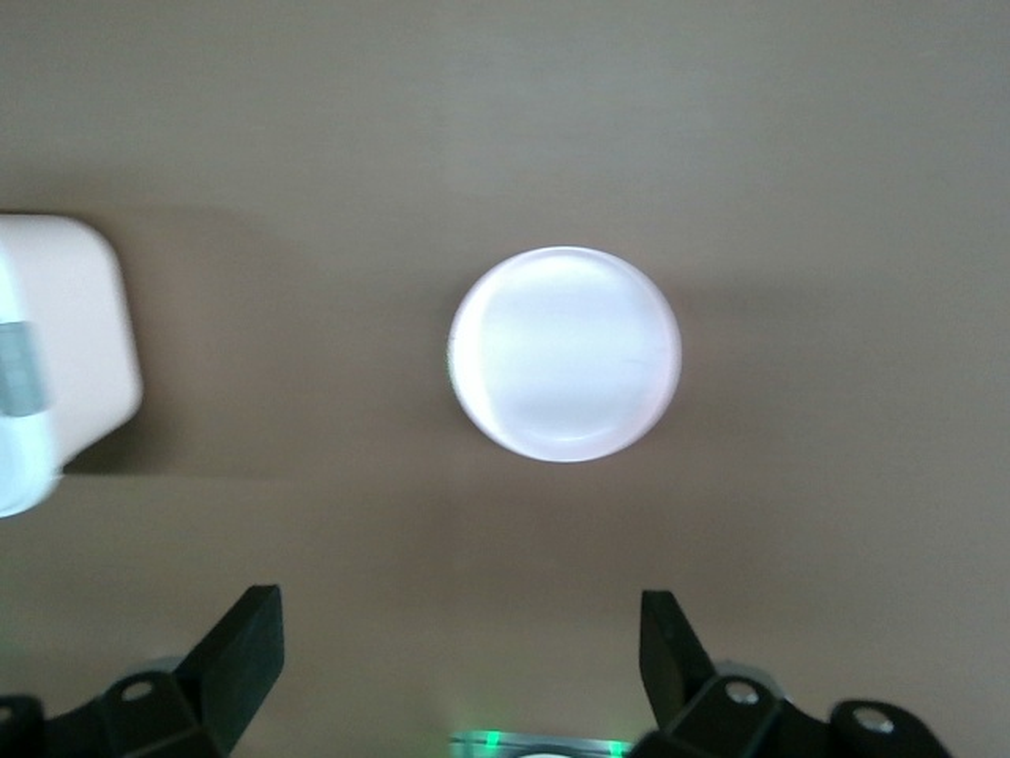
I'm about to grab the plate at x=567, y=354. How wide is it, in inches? about 8 inches
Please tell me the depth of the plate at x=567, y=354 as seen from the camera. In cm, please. about 52 centimeters
